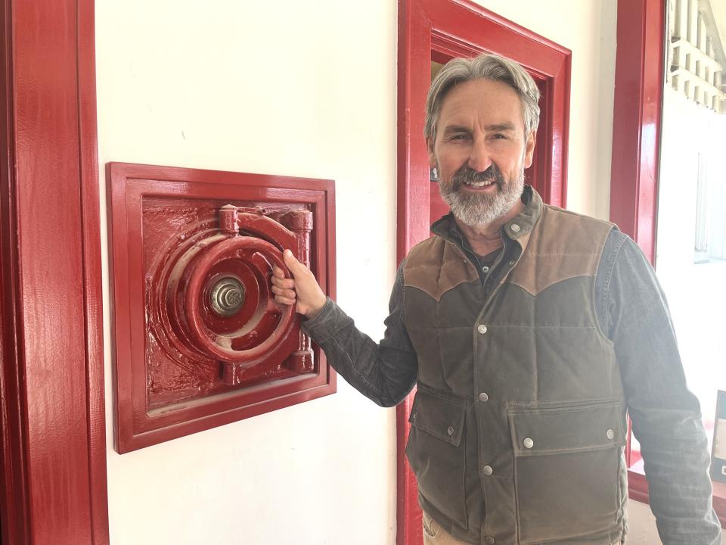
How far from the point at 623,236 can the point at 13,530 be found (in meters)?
1.34

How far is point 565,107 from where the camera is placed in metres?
2.24

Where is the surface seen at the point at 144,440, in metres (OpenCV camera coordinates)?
(-0.45, 0.34, 1.06)

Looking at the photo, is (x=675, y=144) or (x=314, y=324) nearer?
(x=314, y=324)

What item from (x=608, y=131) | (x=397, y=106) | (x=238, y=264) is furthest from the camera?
(x=608, y=131)

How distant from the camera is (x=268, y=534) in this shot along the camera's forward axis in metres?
1.31

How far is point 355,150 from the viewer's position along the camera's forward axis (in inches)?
57.9

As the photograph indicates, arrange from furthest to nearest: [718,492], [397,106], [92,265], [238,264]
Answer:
1. [718,492]
2. [397,106]
3. [238,264]
4. [92,265]

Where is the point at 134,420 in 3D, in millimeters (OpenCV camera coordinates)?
(-460, 298, 1046)

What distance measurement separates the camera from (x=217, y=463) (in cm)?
121

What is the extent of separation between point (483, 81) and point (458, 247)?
39 cm

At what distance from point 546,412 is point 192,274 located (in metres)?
0.80

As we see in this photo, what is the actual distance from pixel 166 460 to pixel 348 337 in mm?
500

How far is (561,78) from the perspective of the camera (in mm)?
2221

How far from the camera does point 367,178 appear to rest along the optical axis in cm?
151

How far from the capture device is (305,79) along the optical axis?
133cm

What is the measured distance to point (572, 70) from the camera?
90.7 inches

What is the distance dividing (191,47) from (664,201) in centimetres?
224

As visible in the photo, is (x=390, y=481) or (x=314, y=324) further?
(x=390, y=481)

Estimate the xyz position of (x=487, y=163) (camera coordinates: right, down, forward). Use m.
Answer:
(0.28, -0.25, 1.18)

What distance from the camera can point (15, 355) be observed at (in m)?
0.90

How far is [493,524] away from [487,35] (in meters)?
1.57

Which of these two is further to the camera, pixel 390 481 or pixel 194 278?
pixel 390 481
